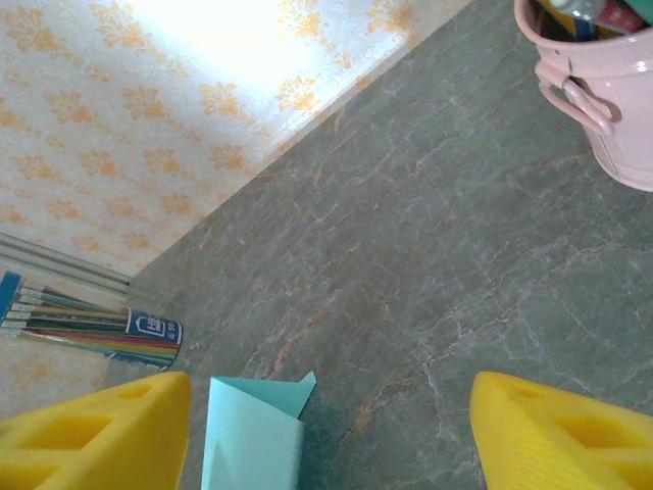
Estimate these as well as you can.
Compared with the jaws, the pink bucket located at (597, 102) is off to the right.
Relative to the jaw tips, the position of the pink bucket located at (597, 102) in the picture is higher.
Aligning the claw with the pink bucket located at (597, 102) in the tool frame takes 11.2 cm right and 5.2 cm up.
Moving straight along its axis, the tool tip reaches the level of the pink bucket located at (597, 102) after 10.6 cm.
